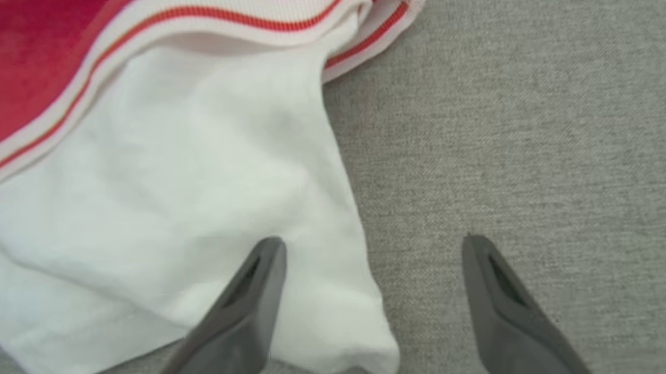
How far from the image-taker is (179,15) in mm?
104

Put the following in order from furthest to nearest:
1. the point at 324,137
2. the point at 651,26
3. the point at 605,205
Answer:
the point at 651,26, the point at 605,205, the point at 324,137

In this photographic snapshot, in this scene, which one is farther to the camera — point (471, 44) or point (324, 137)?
point (471, 44)

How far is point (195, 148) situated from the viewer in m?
0.101

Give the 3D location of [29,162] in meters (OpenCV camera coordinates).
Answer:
(-0.079, -0.006, 0.117)

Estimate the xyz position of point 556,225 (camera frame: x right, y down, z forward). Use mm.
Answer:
(63, 11, 121)

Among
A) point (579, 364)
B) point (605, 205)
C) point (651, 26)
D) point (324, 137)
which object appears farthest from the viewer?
point (651, 26)

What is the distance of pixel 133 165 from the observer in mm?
100

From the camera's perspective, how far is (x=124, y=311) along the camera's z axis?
0.370 ft

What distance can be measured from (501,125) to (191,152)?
91 millimetres

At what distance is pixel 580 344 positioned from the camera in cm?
10.8

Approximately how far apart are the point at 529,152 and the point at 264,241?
8.4cm

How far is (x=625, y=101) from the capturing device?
0.133 m

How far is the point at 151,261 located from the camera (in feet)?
0.319

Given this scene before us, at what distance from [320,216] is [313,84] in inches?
1.18

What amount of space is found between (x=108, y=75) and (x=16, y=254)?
0.050 metres

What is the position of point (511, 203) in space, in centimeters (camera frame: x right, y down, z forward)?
(5.2, 0.5, 12.5)

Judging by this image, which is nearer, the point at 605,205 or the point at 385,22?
the point at 605,205

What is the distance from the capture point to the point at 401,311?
0.118 meters

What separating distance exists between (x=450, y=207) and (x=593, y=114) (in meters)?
0.054

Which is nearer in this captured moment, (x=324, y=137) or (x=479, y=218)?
(x=324, y=137)

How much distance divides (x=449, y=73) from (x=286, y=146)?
0.234 feet

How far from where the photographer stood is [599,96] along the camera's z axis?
0.135 m
